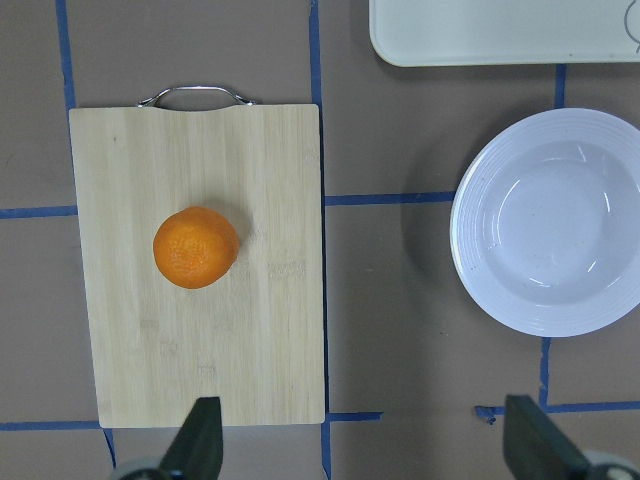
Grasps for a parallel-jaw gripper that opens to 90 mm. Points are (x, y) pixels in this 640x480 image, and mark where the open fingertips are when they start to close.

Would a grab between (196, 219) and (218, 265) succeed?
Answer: No

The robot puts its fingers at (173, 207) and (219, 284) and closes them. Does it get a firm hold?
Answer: Yes

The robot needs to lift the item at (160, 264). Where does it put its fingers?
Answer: [[168, 205], [228, 283]]

